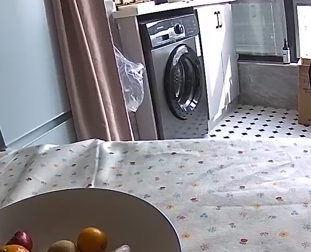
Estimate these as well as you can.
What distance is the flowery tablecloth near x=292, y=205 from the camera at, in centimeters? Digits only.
30.7

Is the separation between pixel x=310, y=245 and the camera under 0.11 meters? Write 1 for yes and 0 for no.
0

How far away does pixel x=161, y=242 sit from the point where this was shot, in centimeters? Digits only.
24.0

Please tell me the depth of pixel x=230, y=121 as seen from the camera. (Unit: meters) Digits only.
2.412

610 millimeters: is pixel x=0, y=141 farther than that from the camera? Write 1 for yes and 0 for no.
1

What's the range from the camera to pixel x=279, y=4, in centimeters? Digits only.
246.8

